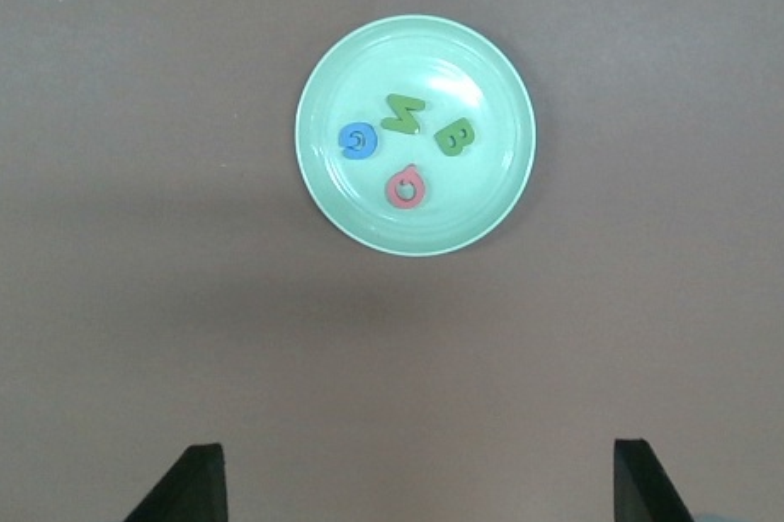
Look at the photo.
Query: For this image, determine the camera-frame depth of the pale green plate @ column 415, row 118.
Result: About 22.1 in.
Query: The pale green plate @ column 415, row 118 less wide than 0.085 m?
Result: Nope.
